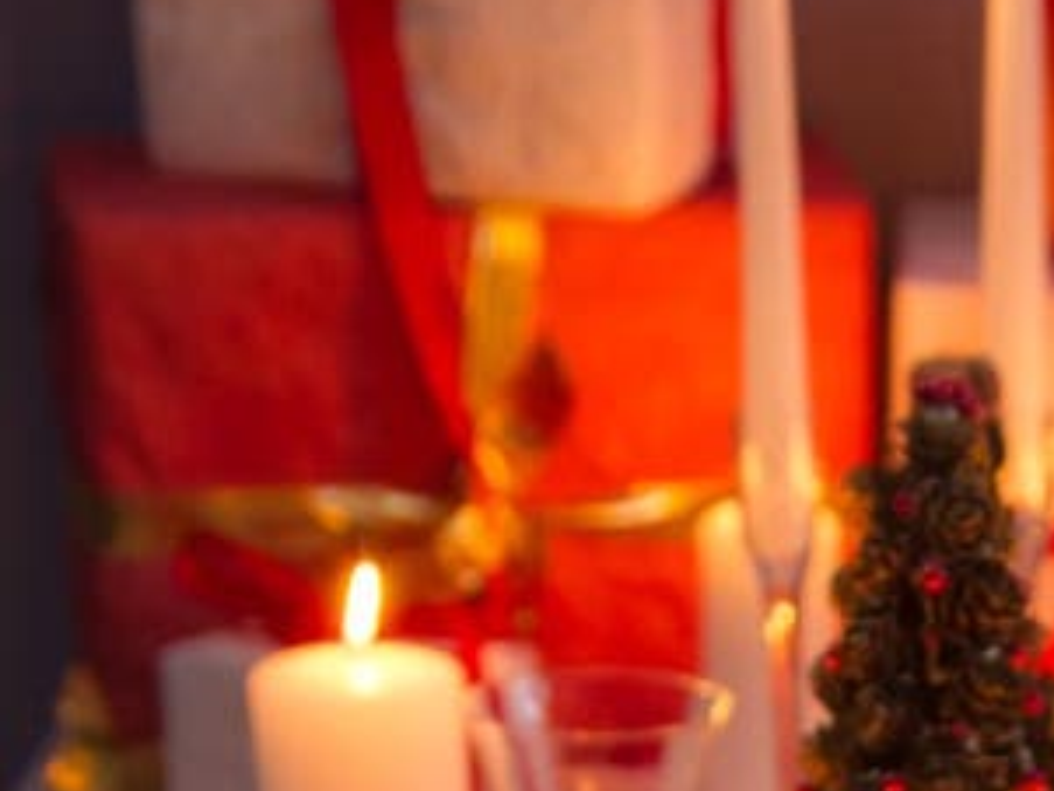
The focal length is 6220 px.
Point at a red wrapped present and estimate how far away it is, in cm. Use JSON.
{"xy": [358, 453], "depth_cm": 243.9}
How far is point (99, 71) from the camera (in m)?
2.637
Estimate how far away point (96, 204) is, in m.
2.421
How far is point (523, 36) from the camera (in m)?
2.373
